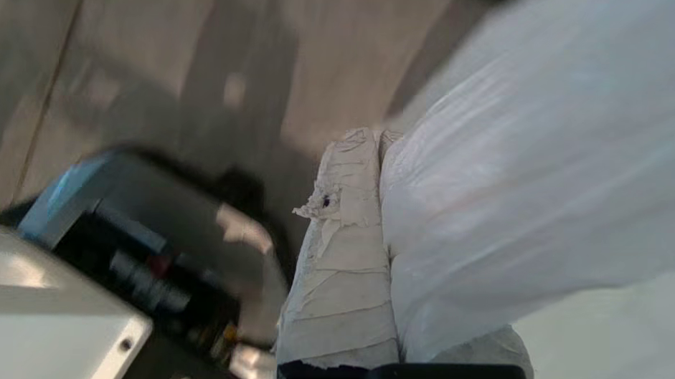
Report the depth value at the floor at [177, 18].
approx. 900 mm
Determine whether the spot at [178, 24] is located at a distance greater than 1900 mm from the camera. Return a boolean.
false
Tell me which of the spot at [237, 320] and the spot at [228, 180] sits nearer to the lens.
the spot at [237, 320]
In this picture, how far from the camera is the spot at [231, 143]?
approx. 880 mm
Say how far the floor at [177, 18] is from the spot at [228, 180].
approx. 340 mm
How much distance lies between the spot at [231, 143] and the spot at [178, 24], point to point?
approx. 264 mm
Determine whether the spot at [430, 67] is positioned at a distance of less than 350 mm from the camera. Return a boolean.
false
